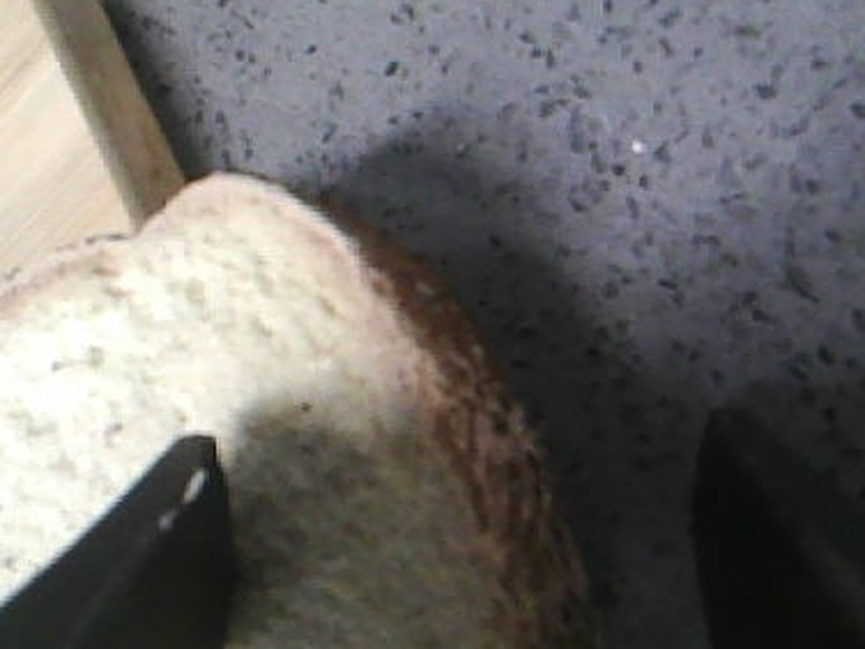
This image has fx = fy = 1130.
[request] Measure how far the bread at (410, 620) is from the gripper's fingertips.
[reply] 13 mm
